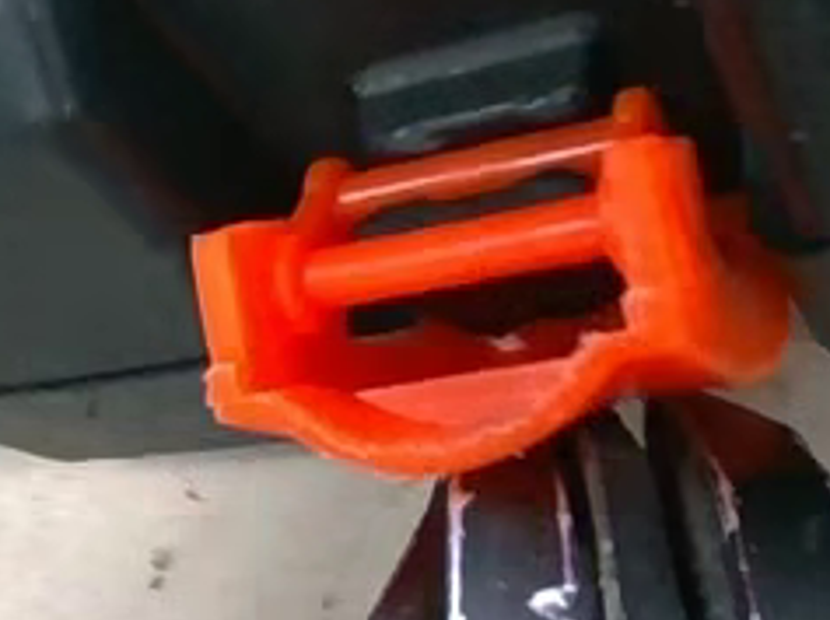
**Question:** The orange latch: how long?
**Answer:** 3.1 cm

**Question:** What's the z-distance of the orange latch from the camera?
**Answer:** 7.6 cm

